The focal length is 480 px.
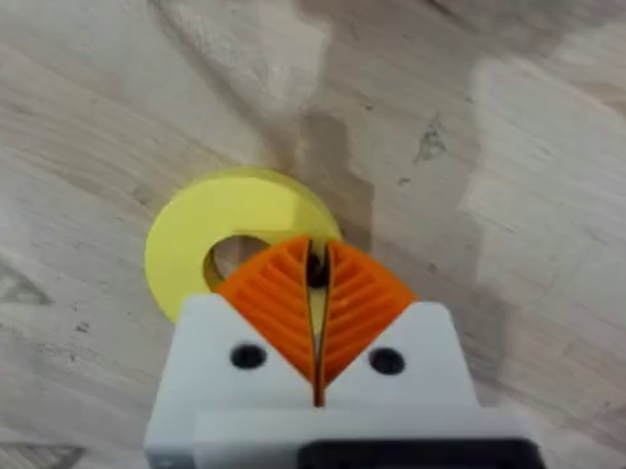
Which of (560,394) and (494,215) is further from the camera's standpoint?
(560,394)

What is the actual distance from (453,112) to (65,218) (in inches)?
7.03

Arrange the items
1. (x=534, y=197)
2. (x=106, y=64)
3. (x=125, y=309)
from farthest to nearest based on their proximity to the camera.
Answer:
1. (x=125, y=309)
2. (x=534, y=197)
3. (x=106, y=64)

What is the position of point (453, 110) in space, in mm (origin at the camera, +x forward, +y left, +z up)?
(197, -58, 51)

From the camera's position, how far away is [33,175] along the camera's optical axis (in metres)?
0.21

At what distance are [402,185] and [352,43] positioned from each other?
63mm

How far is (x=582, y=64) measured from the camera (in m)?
0.19

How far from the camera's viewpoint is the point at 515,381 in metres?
0.25

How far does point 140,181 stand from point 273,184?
63 millimetres

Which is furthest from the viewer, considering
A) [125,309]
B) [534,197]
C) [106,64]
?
[125,309]

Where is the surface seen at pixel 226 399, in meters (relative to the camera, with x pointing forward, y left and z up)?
(0.129, 0.024, -0.045)

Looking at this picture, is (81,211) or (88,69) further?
(81,211)

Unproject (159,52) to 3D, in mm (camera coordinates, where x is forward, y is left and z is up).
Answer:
(189, 61, 73)

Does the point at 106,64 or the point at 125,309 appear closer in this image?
the point at 106,64

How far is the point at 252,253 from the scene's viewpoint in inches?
8.62

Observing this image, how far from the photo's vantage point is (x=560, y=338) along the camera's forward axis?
24.2 cm

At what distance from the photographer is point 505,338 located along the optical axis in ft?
0.80

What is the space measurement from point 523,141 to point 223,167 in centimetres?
12.8

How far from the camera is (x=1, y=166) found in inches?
8.20

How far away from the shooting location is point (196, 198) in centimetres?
19.7

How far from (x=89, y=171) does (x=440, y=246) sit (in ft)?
0.53

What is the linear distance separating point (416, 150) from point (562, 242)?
0.270 ft

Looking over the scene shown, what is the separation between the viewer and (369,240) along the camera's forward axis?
0.22 meters
